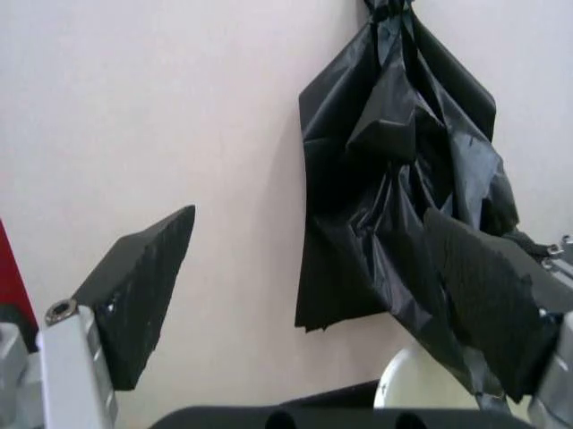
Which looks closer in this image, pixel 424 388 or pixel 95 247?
pixel 424 388

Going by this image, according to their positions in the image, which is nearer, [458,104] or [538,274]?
[538,274]

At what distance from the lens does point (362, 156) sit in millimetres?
410

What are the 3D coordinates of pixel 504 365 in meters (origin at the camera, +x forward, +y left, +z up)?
(0.081, -0.062, -0.031)

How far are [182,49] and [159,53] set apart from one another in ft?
0.105

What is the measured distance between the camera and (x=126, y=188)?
17.73 inches

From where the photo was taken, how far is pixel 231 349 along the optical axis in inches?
21.52

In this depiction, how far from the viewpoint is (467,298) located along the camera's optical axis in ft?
0.313

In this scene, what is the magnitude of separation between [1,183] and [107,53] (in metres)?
0.222

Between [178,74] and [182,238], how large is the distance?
36.8cm

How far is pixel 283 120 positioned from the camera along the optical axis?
1.501 ft

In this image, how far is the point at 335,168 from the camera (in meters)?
0.414

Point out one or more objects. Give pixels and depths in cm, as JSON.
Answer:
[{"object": "garbage bag", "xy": [393, 269], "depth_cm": 36.2}, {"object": "trash bin", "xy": [406, 385], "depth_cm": 35.8}]

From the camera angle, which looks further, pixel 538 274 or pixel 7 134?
pixel 7 134

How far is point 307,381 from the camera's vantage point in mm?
591

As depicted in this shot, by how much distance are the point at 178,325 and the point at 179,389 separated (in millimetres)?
107

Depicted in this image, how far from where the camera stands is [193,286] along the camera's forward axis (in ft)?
1.657

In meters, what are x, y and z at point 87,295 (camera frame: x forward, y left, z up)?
(0.075, 0.052, -0.015)
